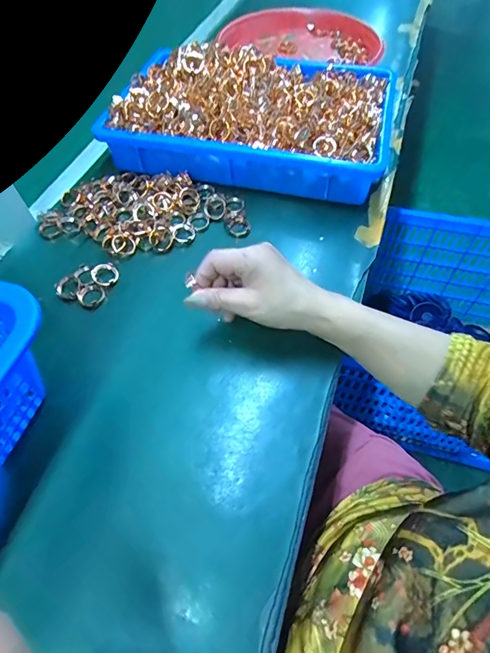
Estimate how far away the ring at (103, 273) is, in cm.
44.0
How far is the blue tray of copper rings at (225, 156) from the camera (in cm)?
53.1
